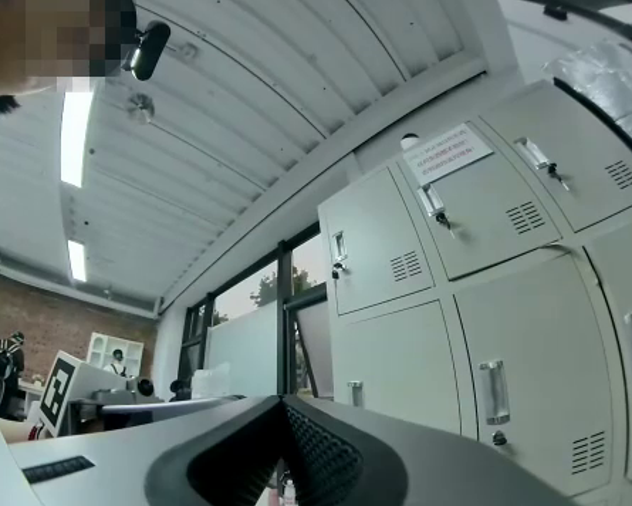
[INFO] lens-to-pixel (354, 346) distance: 51cm.
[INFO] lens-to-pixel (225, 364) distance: 141cm.
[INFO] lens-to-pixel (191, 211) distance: 210cm.
